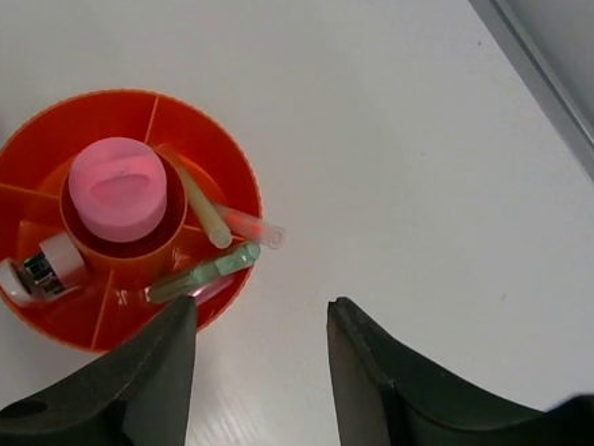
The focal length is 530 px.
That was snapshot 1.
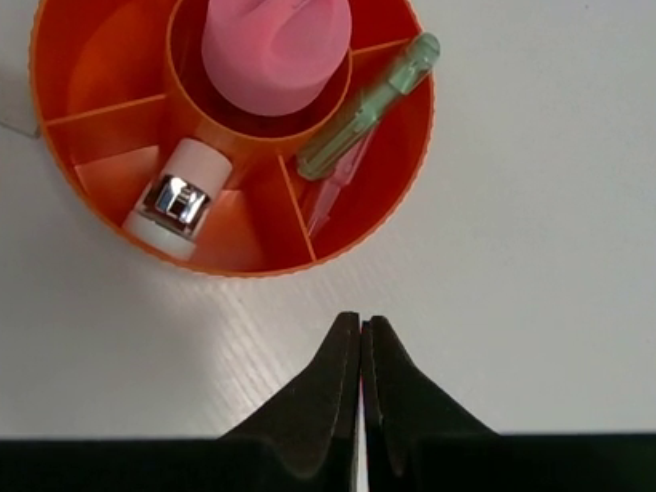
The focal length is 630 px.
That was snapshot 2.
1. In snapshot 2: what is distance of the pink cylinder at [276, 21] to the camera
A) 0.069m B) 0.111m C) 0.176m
C
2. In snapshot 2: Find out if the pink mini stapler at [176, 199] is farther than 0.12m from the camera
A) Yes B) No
A
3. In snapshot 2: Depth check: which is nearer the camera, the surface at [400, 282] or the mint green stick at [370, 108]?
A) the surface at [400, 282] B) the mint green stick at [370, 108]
B
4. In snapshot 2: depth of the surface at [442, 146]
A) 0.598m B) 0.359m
B
